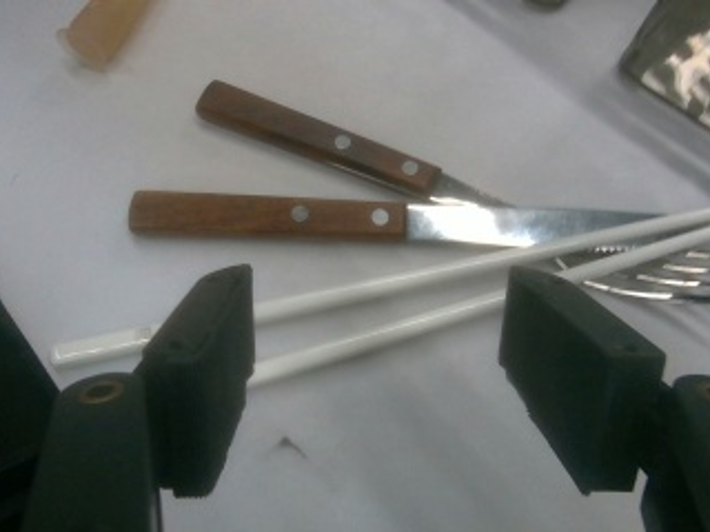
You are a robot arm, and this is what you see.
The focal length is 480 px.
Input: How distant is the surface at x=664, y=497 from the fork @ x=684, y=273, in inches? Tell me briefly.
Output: The surface at x=664, y=497 lies at a distance from the fork @ x=684, y=273 of about 5 in.
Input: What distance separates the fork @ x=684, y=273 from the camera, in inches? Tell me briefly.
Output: The depth of the fork @ x=684, y=273 is 7 in.
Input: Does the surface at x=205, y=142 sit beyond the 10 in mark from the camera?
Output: nope
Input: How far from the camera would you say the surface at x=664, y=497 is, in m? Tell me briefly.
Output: The estimated depth of the surface at x=664, y=497 from the camera is 0.07 m.
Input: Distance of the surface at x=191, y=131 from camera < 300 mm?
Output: yep
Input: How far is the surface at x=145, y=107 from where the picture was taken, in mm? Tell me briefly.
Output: The distance from the camera to the surface at x=145, y=107 is 196 mm.
